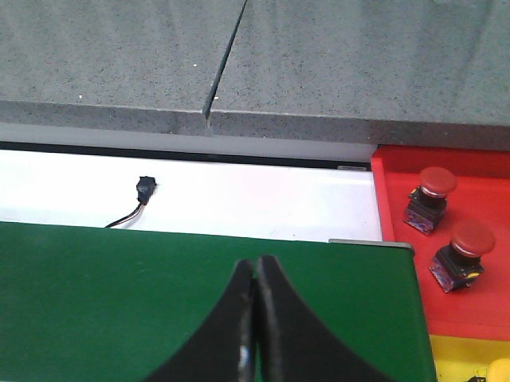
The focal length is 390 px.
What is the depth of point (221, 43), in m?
0.611
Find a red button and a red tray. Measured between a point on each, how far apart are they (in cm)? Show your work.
Red button: pixel (473, 239), depth ≈ 36.0 cm
Red tray: pixel (475, 312), depth ≈ 39.1 cm
Offset across the image ≈ 8.0 cm
Depth offset = 39.1 − 36.0 = 3.1 cm
Distance = √(offset across the image² + depth offset²) = √(8.0² + 3.1²) = 8.6 cm
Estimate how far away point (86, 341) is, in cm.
32.2
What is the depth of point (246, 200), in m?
0.510
